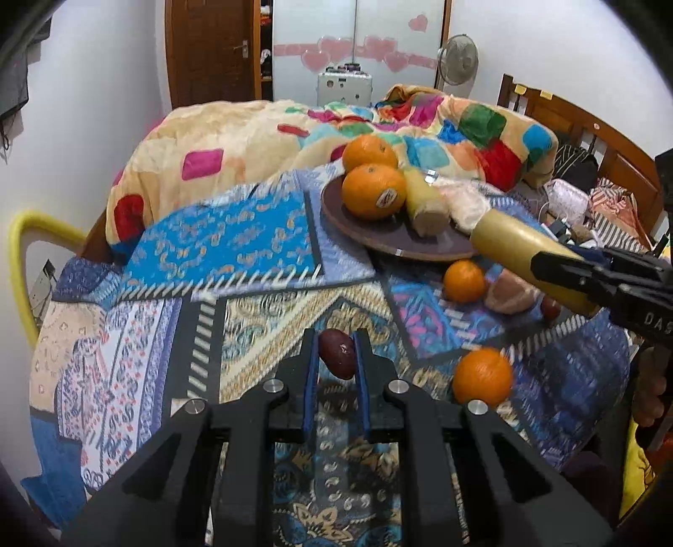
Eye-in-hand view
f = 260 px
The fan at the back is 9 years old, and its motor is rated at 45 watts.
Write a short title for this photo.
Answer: Gripper and fruit on a patchwork cover
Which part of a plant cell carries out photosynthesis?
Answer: The chloroplast
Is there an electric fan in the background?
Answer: Yes, there is a fan near the back of the room.
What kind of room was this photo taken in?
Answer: A bedroom
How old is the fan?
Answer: The fan is 9 years old.
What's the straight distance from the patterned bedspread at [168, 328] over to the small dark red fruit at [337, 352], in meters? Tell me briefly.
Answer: Roughly 0.13 meters.
